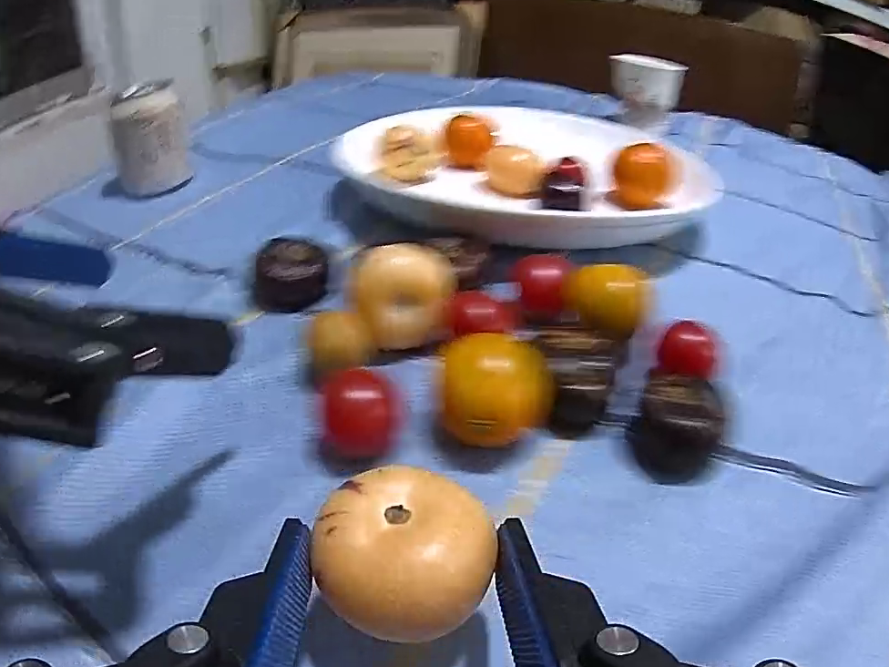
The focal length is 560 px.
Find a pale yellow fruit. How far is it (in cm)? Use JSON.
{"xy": [403, 565], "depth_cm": 10.5}
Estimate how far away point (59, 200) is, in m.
0.419
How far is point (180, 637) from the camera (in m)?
0.077
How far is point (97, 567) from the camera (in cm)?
15.2
